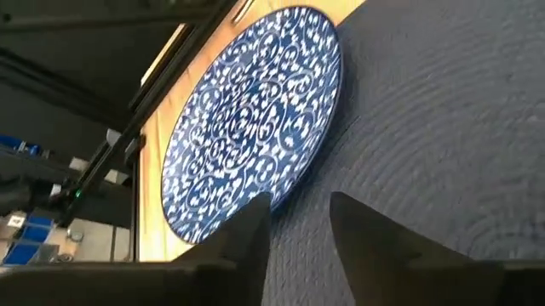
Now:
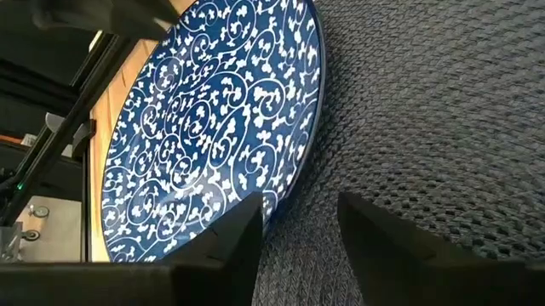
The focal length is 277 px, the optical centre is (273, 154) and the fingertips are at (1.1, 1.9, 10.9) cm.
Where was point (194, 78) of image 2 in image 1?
[234, 95]
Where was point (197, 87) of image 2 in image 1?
[237, 99]
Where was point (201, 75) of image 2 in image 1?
[240, 90]
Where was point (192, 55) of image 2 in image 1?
[230, 81]
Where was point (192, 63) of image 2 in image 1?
[231, 86]
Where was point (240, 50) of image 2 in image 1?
[271, 65]
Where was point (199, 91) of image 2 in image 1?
[240, 101]
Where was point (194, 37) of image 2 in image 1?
[231, 68]
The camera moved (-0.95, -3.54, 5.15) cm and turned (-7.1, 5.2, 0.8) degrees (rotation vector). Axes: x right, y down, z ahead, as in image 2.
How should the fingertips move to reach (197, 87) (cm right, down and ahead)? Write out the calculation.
Match in image 1: (237, 99)
Lens distortion: small
Corrected for the turn = (237, 99) rotated by (7.1, -5.2, -0.8) degrees = (208, 62)
Shift in y = 62 - 87 = -25 px
Pixels from centre = 62 - 154 = -92 px
Depth = (focal length · move down - pixels from centre · move ahead) / shift = (277 · (-3.54) - (-92) · 5.15) / (-25) = (-980.58 - (-473.8)) / (-25) = -506.78 / (-25) = 20.3 cm
Right of the camera = (x - centre x) · depth / focal length = (197 - 273) · 20.3 / 277 = -5.6 cm
Down from the camera = (y - centre y) · depth / focal length = (87 - 154) · 20.3 / 277 = -4.9 cm
From the fingertips = (right, down, depth) - fingertips = (-5.6, -4.9, 20.3) - (1.1, 1.9, 10.9) = (-6.7, -6.8, 9.4) cm
Between the fingers? no
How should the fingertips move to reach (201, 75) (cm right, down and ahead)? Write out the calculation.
Match in image 1: (240, 90)
Lens distortion: small
Corrected for the turn = (240, 90) rotated by (7.1, -5.2, -0.8) degrees = (211, 52)
Shift in y = 52 - 75 = -23 px
Pixels from centre = 52 - 154 = -102 px
Depth = (focal length · move down - pixels from centre · move ahead) / shift = (277 · (-3.54) - (-102) · 5.15) / (-23) = (-980.58 - (-525.3)) / (-23) = -455.28 / (-23) = 19.8 cm
Right of the camera = (x - centre x) · depth / focal length = (201 - 273) · 19.8 / 277 = -5.1 cm
Down from the camera = (y - centre y) · depth / focal length = (75 - 154) · 19.8 / 277 = -5.6 cm
From the fingertips = (right, down, depth) - fingertips = (-5.1, -5.6, 19.8) - (1.1, 1.9, 10.9) = (-6.2, -7.5, 8.9) cm
Between the fingers? no
